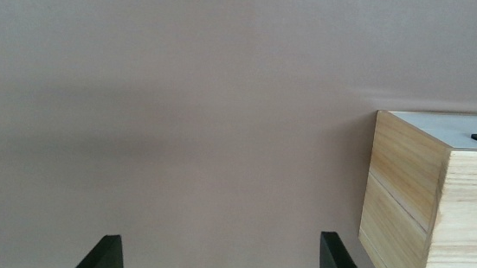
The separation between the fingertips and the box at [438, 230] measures 13.9 in.
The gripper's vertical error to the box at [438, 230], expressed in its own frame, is 4.0 in down.
